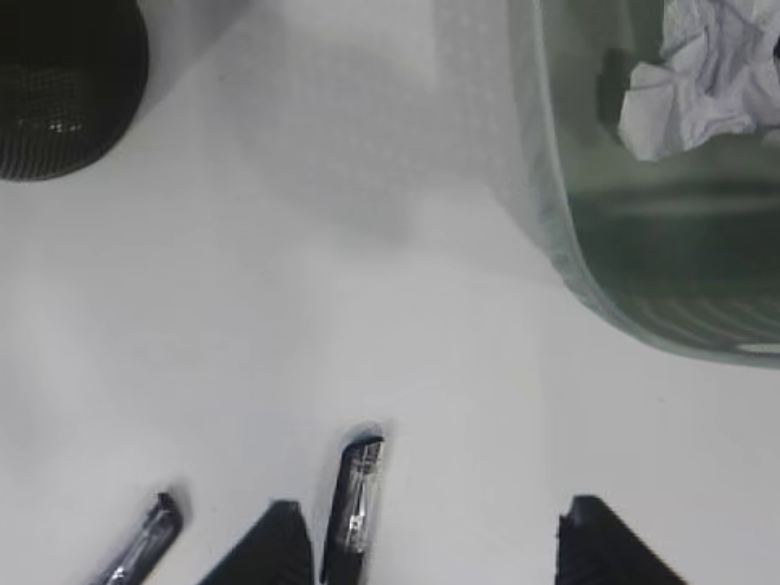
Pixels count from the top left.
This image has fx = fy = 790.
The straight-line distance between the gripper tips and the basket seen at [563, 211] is seventy-three millimetres.
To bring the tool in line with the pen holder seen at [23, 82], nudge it left.
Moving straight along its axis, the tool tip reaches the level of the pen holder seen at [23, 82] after ninety-two millimetres.
